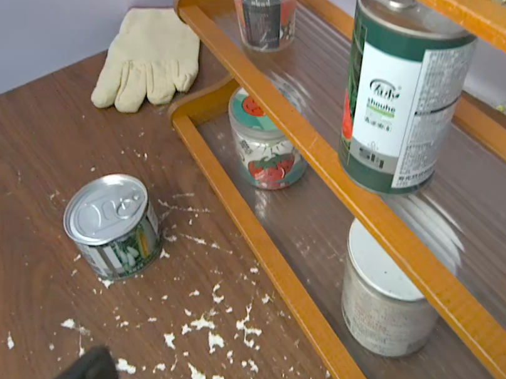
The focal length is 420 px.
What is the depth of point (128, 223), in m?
0.393
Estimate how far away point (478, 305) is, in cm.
24.3
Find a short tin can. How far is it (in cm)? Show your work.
Location: (111, 224)
Endpoints: (87, 184), (145, 266)
Size in the image = √((145 - 87)² + (266 - 184)²) = 100 px
True size ≈ 9.4 cm
Distance = focal length · true size / size in the image = 420 · 9.4 / 100 = 39.5 cm
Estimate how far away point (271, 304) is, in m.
0.406
